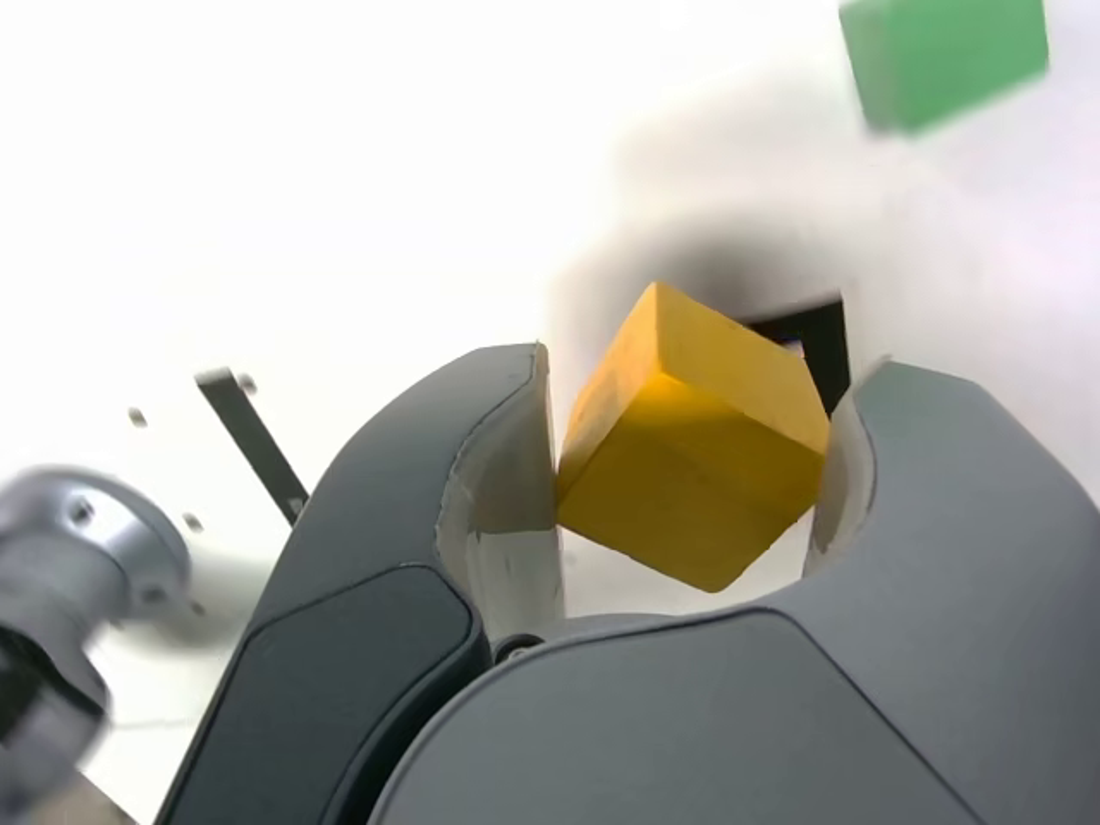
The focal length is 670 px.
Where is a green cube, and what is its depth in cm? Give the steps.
Pixel: (942, 54)
Edges: (851, 66), (1047, 66)
Span in pixels = 1047 − 851 = 196 px
True span ≈ 5.8 cm
Depth = focal length × true span / span in pixels = 670 × 5.8 / 196 = 19.8 cm
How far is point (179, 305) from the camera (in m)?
0.294
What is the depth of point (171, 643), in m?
0.414
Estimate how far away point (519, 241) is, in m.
0.270
